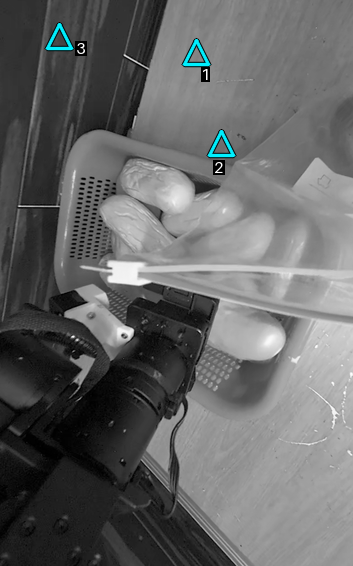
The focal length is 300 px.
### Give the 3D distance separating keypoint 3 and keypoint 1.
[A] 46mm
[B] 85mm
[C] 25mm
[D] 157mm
[D] 157mm

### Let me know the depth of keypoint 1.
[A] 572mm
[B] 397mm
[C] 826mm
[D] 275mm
[B] 397mm

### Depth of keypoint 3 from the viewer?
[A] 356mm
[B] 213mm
[A] 356mm

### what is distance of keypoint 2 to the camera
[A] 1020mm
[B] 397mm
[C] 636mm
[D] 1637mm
[B] 397mm

